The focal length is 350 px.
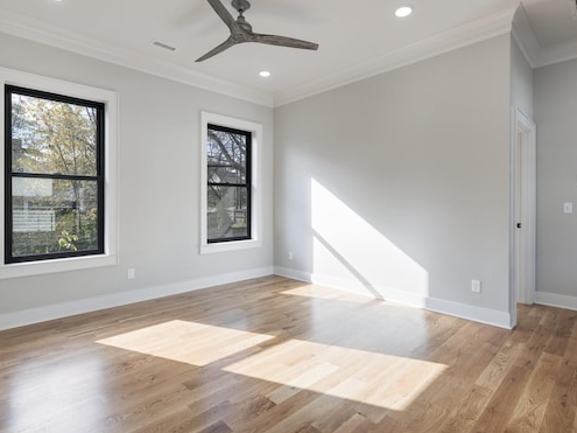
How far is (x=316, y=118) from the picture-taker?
16.5 ft

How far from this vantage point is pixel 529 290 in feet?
12.6

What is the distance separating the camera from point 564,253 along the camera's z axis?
373 centimetres

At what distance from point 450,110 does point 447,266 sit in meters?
1.64

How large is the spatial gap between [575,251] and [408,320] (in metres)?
2.07

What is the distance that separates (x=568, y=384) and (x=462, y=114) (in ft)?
8.19

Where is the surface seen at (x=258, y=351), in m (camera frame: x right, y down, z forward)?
(-0.24, 1.09, 2.76)

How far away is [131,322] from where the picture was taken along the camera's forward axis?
348cm

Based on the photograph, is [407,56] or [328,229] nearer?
[407,56]

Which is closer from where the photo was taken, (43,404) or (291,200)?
(43,404)

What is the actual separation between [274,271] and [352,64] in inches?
130

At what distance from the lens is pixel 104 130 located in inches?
157

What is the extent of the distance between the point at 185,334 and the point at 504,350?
269 centimetres

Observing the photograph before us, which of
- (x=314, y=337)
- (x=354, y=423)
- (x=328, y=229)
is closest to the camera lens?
(x=354, y=423)

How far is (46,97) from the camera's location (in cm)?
364

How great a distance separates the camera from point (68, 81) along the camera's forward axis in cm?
367

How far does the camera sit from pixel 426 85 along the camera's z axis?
3758 mm

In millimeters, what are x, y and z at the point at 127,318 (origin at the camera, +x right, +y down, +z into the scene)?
(-1652, 1048, 3620)

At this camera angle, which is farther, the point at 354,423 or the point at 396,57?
the point at 396,57

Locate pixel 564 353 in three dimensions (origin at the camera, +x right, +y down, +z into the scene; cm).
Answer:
(217, 107, 260)

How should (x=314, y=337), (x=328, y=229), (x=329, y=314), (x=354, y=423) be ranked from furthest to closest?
(x=328, y=229) → (x=329, y=314) → (x=314, y=337) → (x=354, y=423)

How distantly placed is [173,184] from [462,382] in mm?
3779

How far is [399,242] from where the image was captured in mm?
4005
